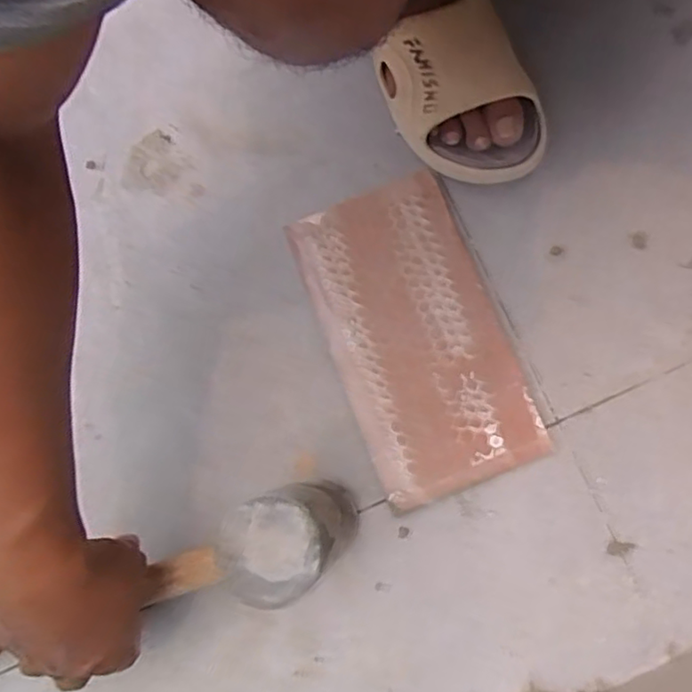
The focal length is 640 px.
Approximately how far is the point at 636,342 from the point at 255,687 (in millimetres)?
386

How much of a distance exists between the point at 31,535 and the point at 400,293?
29.5 cm

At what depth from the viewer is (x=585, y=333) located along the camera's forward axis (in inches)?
19.33

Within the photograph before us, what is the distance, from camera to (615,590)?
1.502ft

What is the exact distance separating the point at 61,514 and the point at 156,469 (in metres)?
0.175

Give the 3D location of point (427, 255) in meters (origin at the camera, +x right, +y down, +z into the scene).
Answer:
(0.069, -0.073, 0.510)

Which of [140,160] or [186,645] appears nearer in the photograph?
[186,645]

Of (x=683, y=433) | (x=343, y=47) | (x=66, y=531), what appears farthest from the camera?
(x=683, y=433)

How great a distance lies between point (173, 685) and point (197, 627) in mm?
42

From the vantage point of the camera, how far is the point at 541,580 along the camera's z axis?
1.524ft

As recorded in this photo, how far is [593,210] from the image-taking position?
1.662 feet

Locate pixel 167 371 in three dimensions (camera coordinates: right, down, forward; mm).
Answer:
(-138, 20, 531)

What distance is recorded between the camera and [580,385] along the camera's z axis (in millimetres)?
486

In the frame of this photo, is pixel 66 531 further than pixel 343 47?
Yes

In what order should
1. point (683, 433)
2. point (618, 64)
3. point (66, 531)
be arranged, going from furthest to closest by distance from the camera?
point (618, 64)
point (683, 433)
point (66, 531)

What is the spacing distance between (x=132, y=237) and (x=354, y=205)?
7.56 inches

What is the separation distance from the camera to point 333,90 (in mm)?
551

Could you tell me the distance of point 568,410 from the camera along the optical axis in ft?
1.588

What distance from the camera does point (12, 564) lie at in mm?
327

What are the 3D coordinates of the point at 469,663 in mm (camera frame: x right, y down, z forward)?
(93, 230, 460)

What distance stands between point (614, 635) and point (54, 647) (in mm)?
367

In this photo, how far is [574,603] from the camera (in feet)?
1.509
